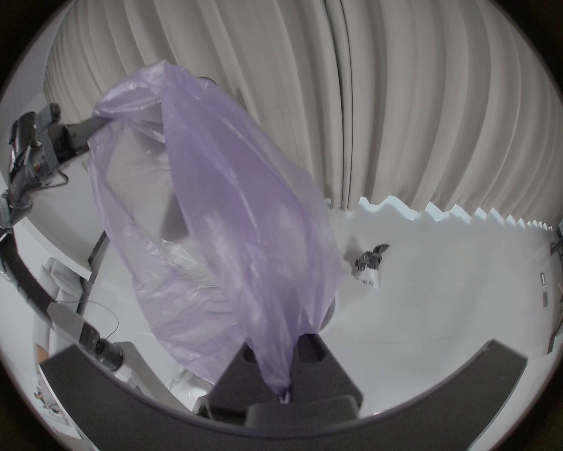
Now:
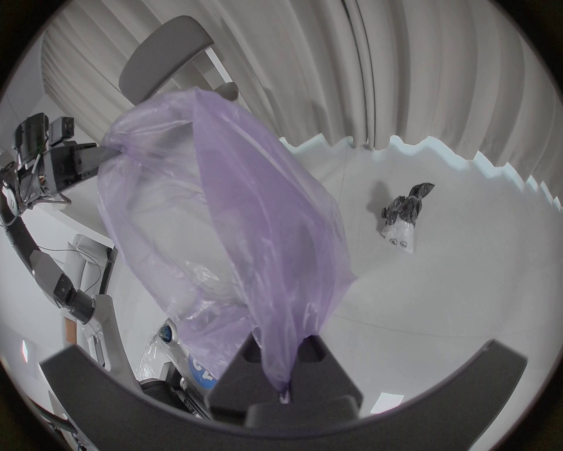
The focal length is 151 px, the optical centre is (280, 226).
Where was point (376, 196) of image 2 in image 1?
[350, 248]
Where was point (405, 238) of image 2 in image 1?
[372, 279]
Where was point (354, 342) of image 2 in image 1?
[344, 356]
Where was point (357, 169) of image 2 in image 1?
[334, 227]
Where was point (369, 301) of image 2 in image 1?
[350, 325]
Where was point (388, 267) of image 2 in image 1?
[362, 299]
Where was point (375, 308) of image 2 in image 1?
[356, 329]
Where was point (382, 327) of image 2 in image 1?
[362, 342]
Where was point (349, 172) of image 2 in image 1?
[329, 229]
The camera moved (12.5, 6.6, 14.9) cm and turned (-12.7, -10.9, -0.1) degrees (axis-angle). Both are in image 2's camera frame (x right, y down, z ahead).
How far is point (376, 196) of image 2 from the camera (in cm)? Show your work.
Match in image 1: (350, 248)
Lens distortion: too large to triangulate
Depth: about 47.7 cm
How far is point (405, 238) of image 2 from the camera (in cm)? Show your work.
Match in image 1: (372, 279)
Lens distortion: too large to triangulate
Depth: about 33.9 cm
